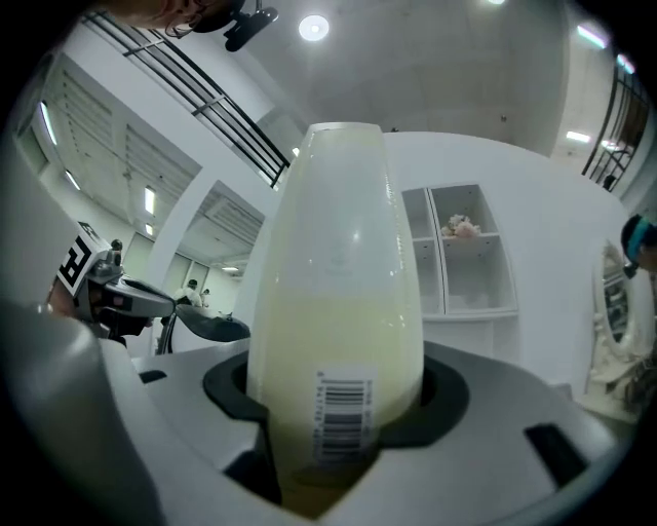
spatial distance point (442, 187) to the box at pixel (338, 257): 33.6 in
more distant: the shelf at pixel (467, 268) or the box at pixel (338, 257): the shelf
point (253, 145) z-depth: 79.5 in
